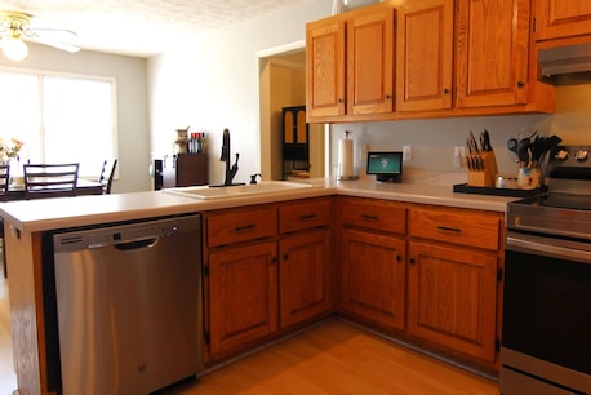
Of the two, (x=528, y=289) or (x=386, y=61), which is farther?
(x=386, y=61)

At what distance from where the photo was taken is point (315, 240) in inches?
101

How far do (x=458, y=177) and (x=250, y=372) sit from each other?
1634 mm

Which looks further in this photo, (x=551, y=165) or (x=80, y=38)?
(x=80, y=38)

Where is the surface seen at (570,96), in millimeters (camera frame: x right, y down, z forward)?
(1432, -526, 2099)

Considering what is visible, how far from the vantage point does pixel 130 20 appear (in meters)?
4.28

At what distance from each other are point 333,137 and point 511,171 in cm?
146

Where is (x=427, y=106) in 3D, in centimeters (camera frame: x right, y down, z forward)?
(76, -52, 237)

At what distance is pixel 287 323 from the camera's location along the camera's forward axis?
8.11 feet

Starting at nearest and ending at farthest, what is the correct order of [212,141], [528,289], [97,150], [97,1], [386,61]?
1. [528,289]
2. [386,61]
3. [97,1]
4. [212,141]
5. [97,150]

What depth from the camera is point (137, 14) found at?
13.5ft

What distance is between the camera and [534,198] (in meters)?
1.95

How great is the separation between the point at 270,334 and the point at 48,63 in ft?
15.8

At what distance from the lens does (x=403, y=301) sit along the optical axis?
91.1 inches

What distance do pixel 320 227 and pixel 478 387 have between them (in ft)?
3.80

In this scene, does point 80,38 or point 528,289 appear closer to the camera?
point 528,289

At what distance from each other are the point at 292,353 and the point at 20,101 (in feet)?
15.8

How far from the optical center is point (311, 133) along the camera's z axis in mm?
4628

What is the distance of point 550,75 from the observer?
1.91m

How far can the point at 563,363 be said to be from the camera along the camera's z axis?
67.0 inches

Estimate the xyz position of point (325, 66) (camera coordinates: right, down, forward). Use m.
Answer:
(0.21, -0.90, 2.90)

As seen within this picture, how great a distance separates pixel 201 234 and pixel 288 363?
83 cm

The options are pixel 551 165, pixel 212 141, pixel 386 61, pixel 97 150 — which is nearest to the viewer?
pixel 551 165
